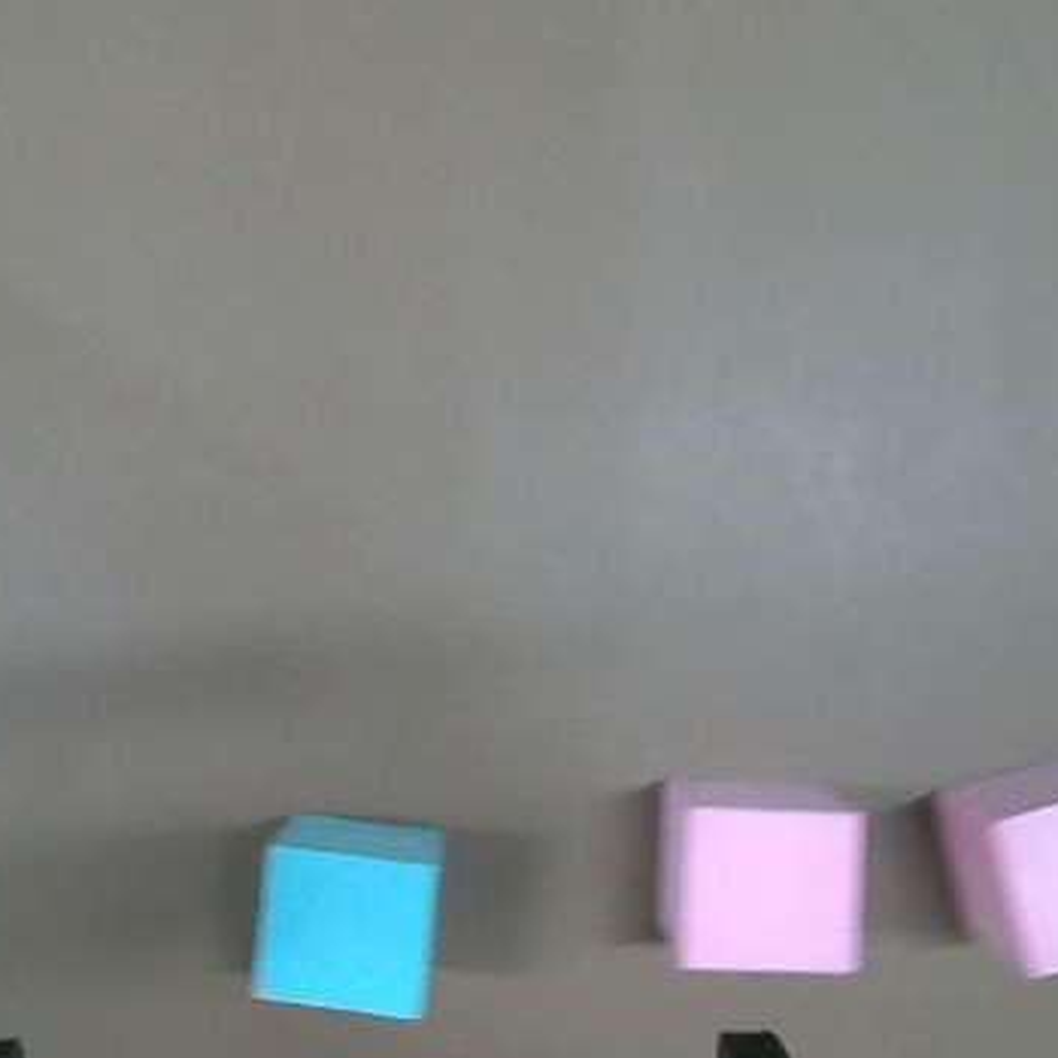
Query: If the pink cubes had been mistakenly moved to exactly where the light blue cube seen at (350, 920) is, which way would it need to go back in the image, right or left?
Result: right
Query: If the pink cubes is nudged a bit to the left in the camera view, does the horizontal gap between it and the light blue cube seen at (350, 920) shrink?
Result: yes
